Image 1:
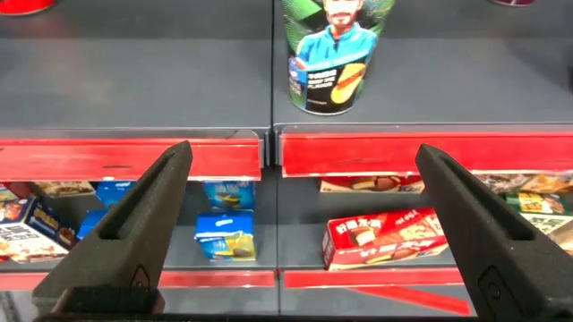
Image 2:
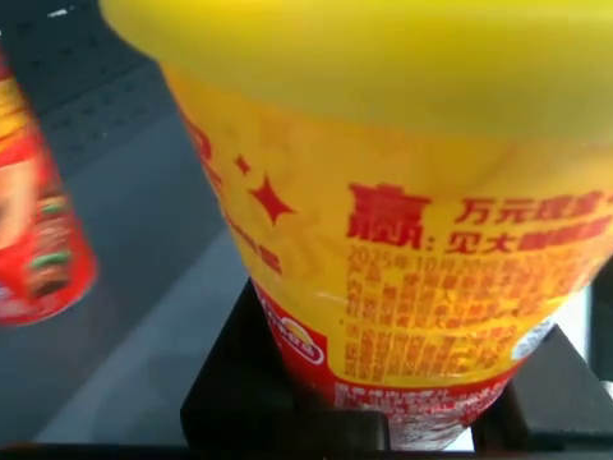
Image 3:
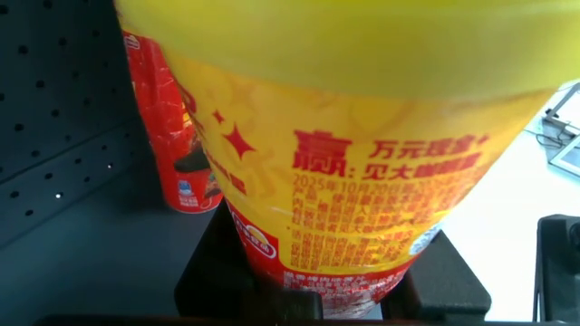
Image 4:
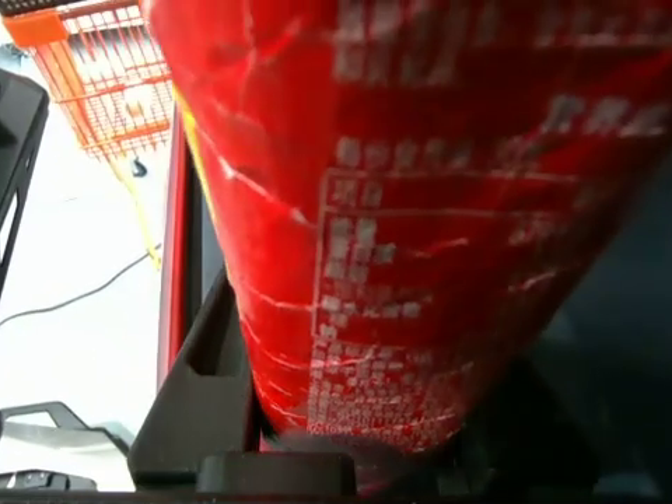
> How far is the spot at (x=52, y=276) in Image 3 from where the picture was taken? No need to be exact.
24cm
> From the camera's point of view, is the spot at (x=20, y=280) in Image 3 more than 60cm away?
No
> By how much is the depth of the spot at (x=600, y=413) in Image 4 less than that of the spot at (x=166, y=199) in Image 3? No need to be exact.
12cm
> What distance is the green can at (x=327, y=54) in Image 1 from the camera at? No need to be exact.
21cm
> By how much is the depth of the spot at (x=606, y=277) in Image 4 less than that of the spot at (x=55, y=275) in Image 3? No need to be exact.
4cm
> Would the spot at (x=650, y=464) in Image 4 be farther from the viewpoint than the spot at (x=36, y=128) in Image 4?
No
